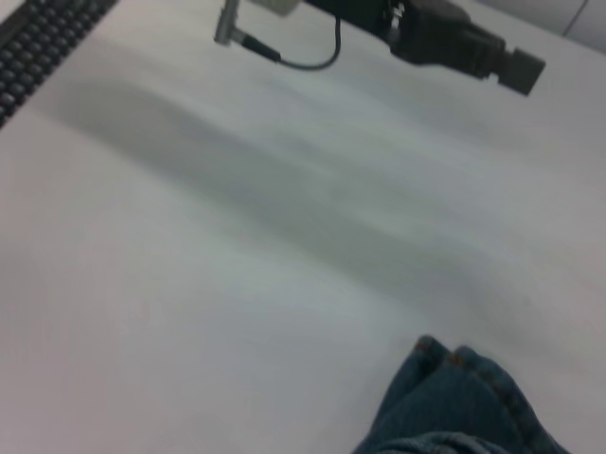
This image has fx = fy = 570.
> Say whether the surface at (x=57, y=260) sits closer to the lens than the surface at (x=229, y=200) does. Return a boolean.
True
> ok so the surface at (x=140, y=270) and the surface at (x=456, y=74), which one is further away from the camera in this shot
surface at (x=456, y=74)
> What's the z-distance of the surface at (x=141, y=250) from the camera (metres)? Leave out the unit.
0.348
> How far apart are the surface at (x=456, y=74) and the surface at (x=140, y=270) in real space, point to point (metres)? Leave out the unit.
0.348
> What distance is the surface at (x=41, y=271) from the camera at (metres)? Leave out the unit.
0.326
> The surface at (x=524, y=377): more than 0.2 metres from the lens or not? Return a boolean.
True
